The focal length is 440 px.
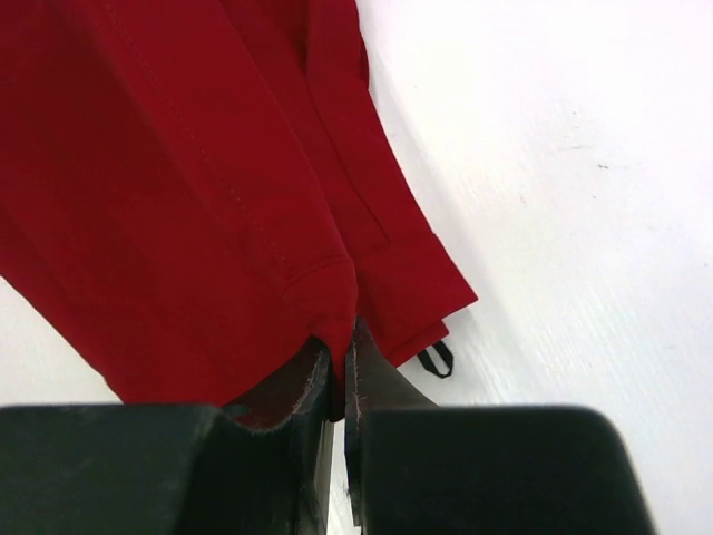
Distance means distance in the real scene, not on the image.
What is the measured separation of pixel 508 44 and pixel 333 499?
0.270 meters

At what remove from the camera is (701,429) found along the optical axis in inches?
9.29

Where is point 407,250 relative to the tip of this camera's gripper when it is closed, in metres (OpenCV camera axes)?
(0.032, -0.031, 0.092)

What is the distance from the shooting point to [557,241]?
24.9cm

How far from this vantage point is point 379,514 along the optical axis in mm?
27

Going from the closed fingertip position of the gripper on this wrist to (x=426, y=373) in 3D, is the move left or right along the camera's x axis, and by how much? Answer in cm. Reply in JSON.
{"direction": "right", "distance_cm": 4.3}

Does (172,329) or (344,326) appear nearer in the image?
(344,326)

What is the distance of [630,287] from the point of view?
0.244 meters

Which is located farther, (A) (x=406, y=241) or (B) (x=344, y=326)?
(A) (x=406, y=241)

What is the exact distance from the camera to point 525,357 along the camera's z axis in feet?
0.814

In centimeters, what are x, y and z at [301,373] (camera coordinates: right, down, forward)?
(-1.3, 2.2, 9.2)

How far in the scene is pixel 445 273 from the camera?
0.242 meters

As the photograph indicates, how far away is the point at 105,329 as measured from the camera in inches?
8.89

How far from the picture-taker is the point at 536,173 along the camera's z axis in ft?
0.830

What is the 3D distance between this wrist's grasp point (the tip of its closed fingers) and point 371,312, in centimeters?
8.6

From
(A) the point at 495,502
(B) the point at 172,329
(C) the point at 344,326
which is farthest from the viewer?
(B) the point at 172,329

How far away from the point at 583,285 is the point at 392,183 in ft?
0.408

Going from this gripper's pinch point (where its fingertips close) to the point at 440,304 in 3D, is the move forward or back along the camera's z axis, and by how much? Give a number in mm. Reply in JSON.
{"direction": "forward", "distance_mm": 87}

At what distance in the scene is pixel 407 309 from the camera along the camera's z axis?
9.21 inches

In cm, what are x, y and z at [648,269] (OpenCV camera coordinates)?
(16.6, -0.1, 24.4)

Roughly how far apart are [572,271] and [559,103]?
3.98 inches

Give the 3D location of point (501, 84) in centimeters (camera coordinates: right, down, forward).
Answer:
(8.6, -11.3, 25.8)

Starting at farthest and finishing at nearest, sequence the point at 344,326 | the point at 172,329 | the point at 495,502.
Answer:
1. the point at 172,329
2. the point at 344,326
3. the point at 495,502

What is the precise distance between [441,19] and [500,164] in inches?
3.88

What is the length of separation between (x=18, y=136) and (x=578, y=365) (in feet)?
1.084
